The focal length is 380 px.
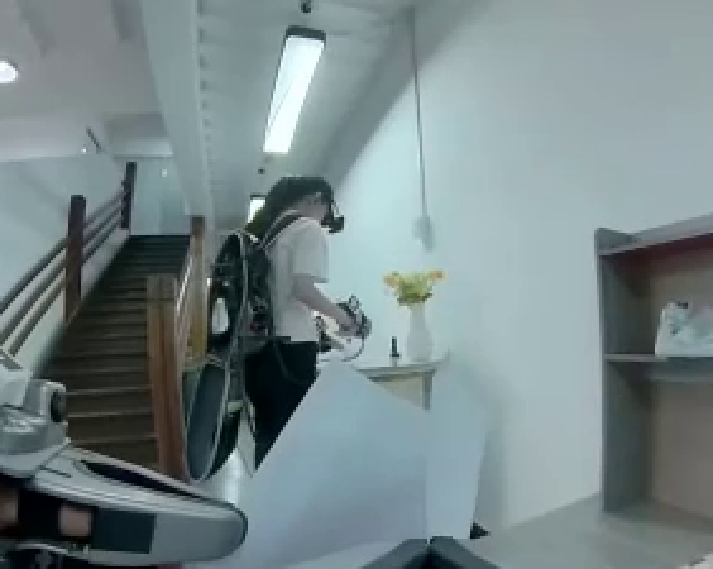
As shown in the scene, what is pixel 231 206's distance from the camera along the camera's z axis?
4892 mm

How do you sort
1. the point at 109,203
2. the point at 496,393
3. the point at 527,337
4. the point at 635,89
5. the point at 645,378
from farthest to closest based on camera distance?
the point at 109,203 → the point at 496,393 → the point at 527,337 → the point at 635,89 → the point at 645,378

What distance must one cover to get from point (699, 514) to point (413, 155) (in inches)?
73.45

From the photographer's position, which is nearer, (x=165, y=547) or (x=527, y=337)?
(x=165, y=547)

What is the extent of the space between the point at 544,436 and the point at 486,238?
71.5 centimetres

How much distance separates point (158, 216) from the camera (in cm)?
524.6

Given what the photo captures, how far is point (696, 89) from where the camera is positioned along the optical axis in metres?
0.588

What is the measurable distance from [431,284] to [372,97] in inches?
69.72

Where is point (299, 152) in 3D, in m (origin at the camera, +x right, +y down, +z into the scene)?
(-0.558, -1.263, 3.707)

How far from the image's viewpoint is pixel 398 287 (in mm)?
1365

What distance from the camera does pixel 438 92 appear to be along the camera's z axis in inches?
67.27

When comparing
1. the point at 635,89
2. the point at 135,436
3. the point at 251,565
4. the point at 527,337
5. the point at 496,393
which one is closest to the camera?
the point at 251,565

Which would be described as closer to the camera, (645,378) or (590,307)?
(645,378)

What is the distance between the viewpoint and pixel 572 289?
0.924 metres

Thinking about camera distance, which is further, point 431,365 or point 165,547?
point 431,365

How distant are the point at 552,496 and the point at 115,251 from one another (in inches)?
224.11

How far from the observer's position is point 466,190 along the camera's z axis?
1457 mm

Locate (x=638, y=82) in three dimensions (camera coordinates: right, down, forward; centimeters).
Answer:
(64.2, -52.1, 73.2)

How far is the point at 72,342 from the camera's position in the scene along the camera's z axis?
11.837 feet

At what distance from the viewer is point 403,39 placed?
7.015ft

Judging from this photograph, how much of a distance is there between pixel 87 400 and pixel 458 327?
3251mm

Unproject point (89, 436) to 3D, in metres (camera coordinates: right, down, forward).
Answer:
(-2.239, 1.134, 2.737)

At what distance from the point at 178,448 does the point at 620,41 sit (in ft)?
9.189
